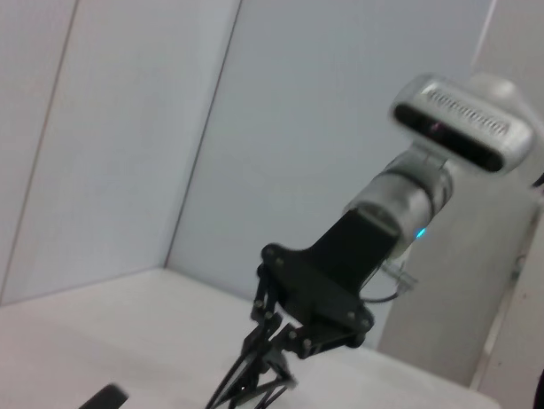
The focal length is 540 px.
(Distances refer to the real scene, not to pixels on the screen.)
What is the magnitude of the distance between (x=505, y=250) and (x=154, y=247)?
1.299m

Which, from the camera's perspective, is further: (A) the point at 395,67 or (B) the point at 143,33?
(A) the point at 395,67

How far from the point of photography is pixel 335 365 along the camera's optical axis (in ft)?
2.471

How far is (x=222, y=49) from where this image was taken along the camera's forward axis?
0.910 metres

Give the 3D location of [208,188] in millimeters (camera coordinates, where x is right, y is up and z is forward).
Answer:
(-110, 28, 938)

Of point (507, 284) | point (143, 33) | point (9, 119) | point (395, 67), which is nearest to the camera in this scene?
point (9, 119)

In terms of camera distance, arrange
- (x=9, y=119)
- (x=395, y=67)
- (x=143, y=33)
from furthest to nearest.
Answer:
(x=395, y=67)
(x=143, y=33)
(x=9, y=119)

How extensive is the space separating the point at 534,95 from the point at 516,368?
2.979 ft

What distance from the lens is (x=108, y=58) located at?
2.080ft

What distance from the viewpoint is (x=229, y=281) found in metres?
0.934

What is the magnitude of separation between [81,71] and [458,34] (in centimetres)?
55.4

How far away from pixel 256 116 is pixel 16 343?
525mm

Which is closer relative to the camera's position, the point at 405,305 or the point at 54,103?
the point at 54,103

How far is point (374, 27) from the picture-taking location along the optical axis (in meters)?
0.857

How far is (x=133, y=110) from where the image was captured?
716 mm

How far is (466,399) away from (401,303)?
1087 millimetres

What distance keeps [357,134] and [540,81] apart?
1.286m

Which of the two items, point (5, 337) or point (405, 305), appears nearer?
point (5, 337)

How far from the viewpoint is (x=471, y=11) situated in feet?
2.703

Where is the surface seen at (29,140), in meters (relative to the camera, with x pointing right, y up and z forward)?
(-0.249, 0.066, 0.557)

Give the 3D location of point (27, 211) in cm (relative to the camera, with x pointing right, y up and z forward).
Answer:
(-26.5, -0.8, 58.8)

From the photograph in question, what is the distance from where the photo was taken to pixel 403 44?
846 millimetres

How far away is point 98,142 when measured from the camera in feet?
2.192
